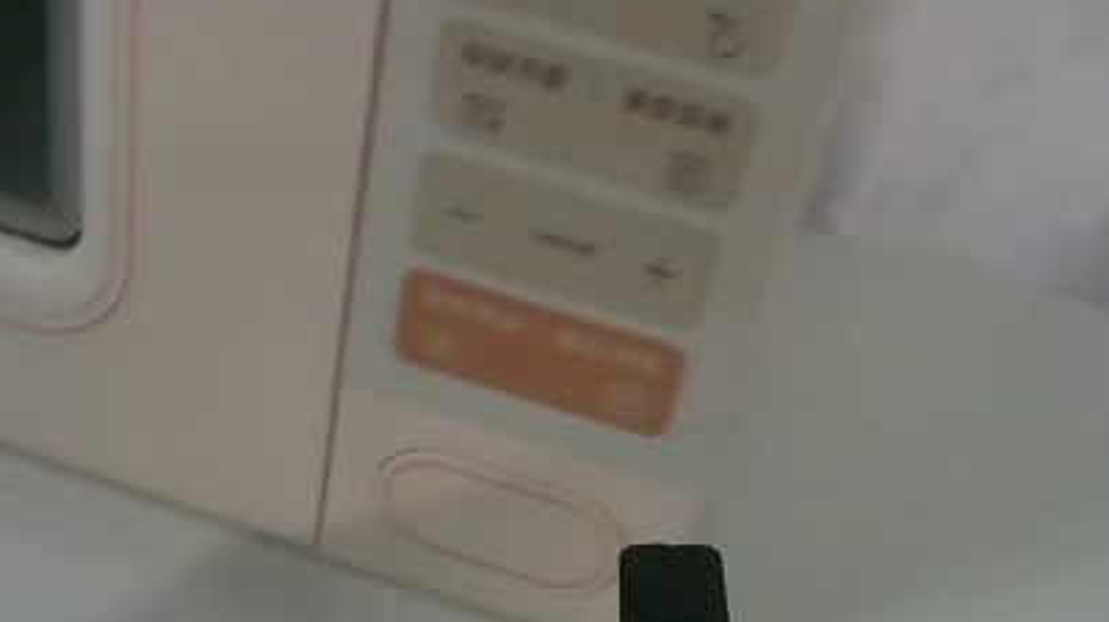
**Question:** The button at (612, 258): how long, in centimetres? Digits only.
**Answer:** 5.8

**Question:** Depth to the button at (612, 258), please. Answer in centimetres. Digits only.
**Answer:** 20.6

